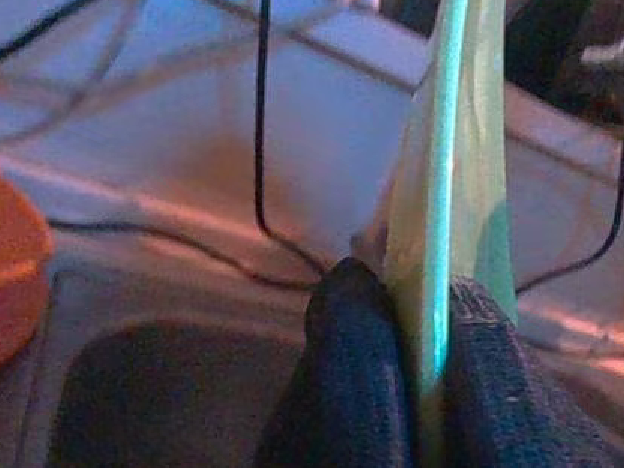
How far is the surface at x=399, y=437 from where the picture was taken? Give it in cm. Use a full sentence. The surface at x=399, y=437 sits 6.0 cm from the camera.
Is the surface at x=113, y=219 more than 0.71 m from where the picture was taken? No
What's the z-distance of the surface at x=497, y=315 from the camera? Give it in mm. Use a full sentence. Measured from the camera, the surface at x=497, y=315 is 72 mm away.
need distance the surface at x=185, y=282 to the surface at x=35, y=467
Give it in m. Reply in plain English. Straight-line distance, the surface at x=185, y=282 to the surface at x=35, y=467: 0.231 m.
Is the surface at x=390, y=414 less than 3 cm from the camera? No
